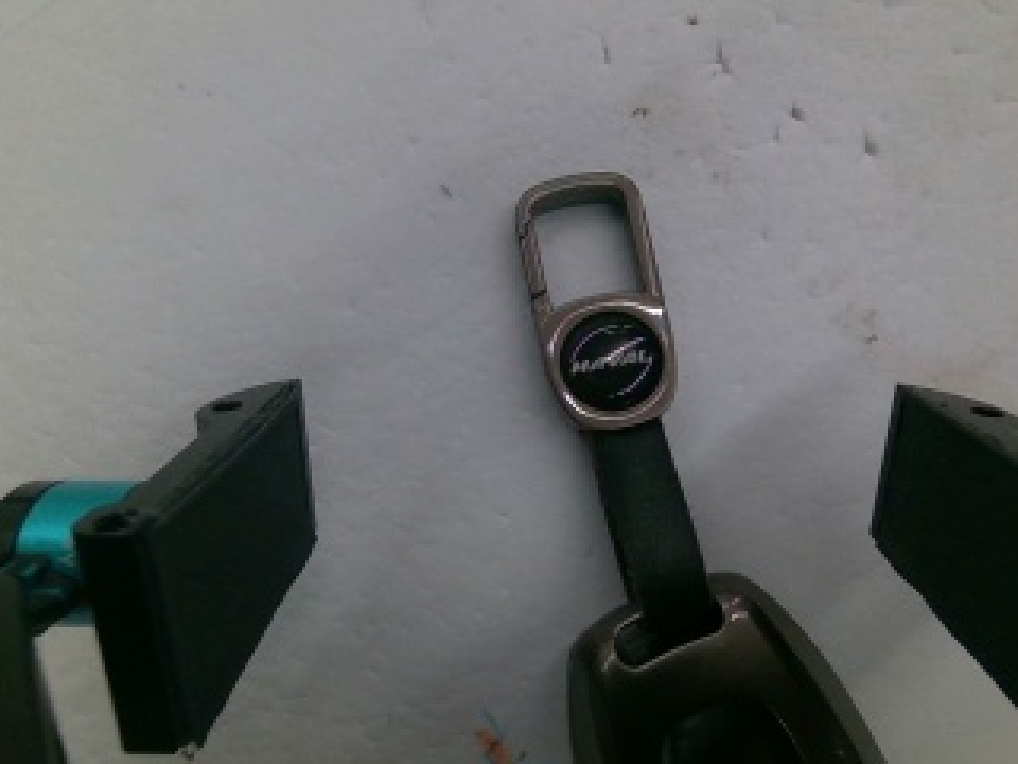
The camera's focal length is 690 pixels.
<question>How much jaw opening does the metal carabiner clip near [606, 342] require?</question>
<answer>2.1 cm</answer>
